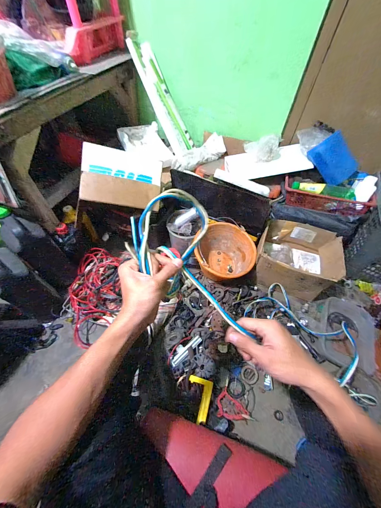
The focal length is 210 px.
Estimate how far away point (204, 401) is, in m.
0.644
